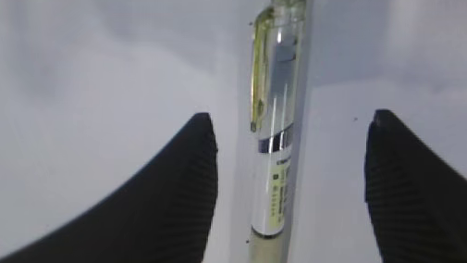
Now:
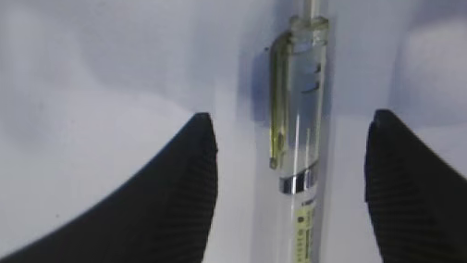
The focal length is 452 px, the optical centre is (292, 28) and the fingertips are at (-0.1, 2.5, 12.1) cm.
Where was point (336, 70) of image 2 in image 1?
[313, 40]
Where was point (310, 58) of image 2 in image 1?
[288, 32]
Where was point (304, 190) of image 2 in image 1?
[280, 150]
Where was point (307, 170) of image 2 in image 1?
[283, 132]
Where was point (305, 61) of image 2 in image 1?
[284, 34]
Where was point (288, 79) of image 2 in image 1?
[269, 50]
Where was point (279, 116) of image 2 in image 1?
[260, 84]
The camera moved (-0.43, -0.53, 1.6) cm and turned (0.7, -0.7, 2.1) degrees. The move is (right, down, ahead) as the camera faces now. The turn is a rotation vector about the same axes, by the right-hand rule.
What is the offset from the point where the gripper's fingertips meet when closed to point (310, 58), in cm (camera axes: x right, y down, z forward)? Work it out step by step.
Same point in image 1: (288, 32)
Lens distortion: small
Without the rotation = (288, 32) rotated by (-0.7, 0.7, -2.1) degrees = (294, 38)
Parallax in y = 38 - 58 = -20 px
Pixels from centre = 38 - 28 = 10 px
Depth = (focal length · move down - pixels from centre · move ahead) / parallax = (452 · (-0.53) - 10 · 1.6) / (-20) = (-239.56 - 16) / (-20) = -255.56 / (-20) = 12.8 cm
Right of the camera = (x - centre x) · depth / focal length = (310 - 292) · 12.8 / 452 = 0.5 cm
Down from the camera = (y - centre y) · depth / focal length = (58 - 28) · 12.8 / 452 = 0.8 cm
From the fingertips = (right, down, depth) - fingertips = (0.5, 0.8, 12.8) - (-0.1, 2.5, 12.1) = (0.6, -1.7, 0.7) cm
Between the fingers? maybe
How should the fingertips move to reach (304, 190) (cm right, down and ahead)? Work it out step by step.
Same point in image 1: (280, 150)
Lens distortion: small
Without the rotation = (280, 150) rotated by (-0.7, 0.7, -2.1) degrees = (290, 156)
Parallax in y = 156 - 190 = -34 px
Pixels from centre = 156 - 28 = 128 px
Depth = (focal length · move down - pixels from centre · move ahead) / parallax = (452 · (-0.53) - 128 · 1.6) / (-34) = (-239.56 - 204.8) / (-34) = -444.36 / (-34) = 13.1 cm
Right of the camera = (x - centre x) · depth / focal length = (304 - 292) · 13.1 / 452 = 0.3 cm
Down from the camera = (y - centre y) · depth / focal length = (190 - 28) · 13.1 / 452 = 4.7 cm
From the fingertips = (right, down, depth) - fingertips = (0.3, 4.7, 13.1) - (-0.1, 2.5, 12.1) = (0.4, 2.2, 1.0) cm
Between the fingers? no
